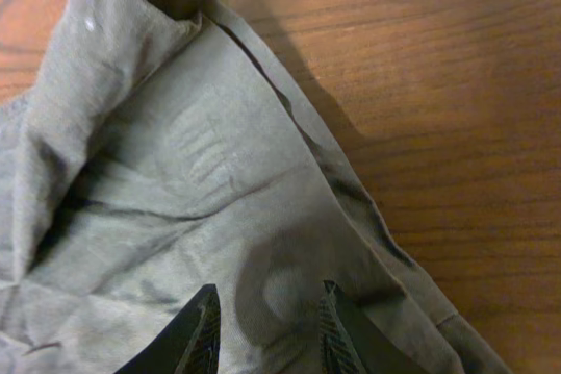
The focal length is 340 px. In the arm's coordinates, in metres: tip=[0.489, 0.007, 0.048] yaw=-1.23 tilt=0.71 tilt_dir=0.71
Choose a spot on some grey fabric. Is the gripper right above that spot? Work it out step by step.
Grey fabric: pixel (152, 181)
Going straight down, the gripper lands at: (303, 294)
Gap right in the picture ≈ -0.081 m
Gap up in the picture ≈ 0.055 m
Picture right, in the arm's axes = (cos(yaw), sin(yaw)) = (cos(-1.23), sin(-1.23)) = (0.334, -0.942)
Picture up, in the arm's axes = (-sin(yaw), cos(yaw)) = (0.942, 0.334)
Move = gap right × picture right + gap up × picture up = -0.081 × (0.334, -0.942) + 0.055 × (0.942, 0.334) = (0.025, 0.095) m
Goal = tip + move = (0.489, 0.007) + (0.025, 0.095) = (0.514, 0.102) m
Distance to move = √(0.025² + 0.095²) = 0.098 m
Lined up (within 0.02 m)? 0.098 ≥ 0.02, so no
